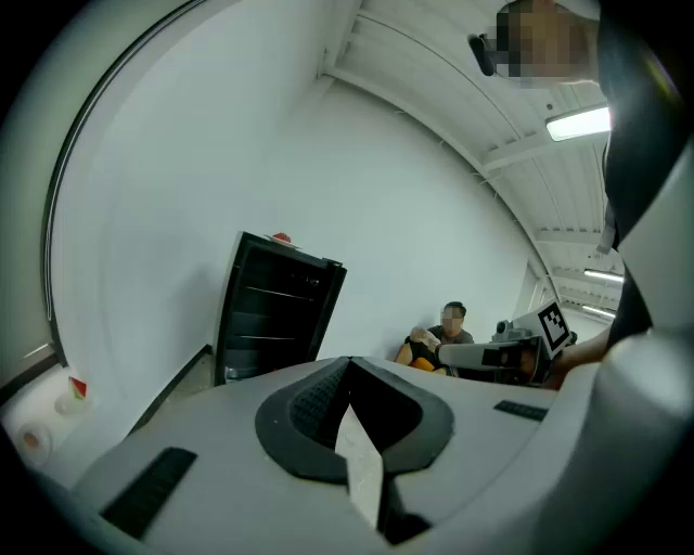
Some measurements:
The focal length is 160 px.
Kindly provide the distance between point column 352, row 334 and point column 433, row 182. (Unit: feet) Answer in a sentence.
They're about 5.5 ft apart.
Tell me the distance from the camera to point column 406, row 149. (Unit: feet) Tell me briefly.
About 4.2 ft from the camera.
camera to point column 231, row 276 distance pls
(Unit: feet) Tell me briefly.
About 1.5 ft from the camera.
